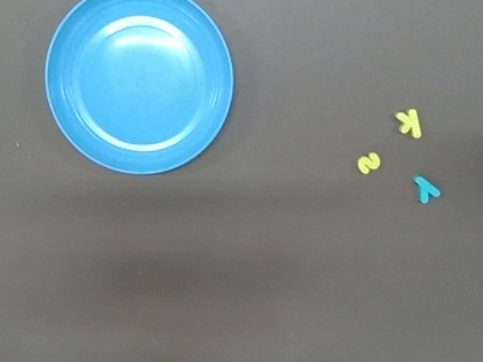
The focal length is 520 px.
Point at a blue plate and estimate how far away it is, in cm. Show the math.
Pixel: (138, 67)
Opposite edges: (71, 11), (206, 146)
Apparent size = √((206 − 71)² + (146 − 11)²) = 191 px
True size ≈ 19.8 cm
Distance from the camera = focal length × true size ÷ apparent size = 520 × 19.8 ÷ 191 = 53.9 cm
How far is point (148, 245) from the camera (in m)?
0.60
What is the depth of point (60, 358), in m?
0.64
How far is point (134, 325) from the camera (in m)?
0.63
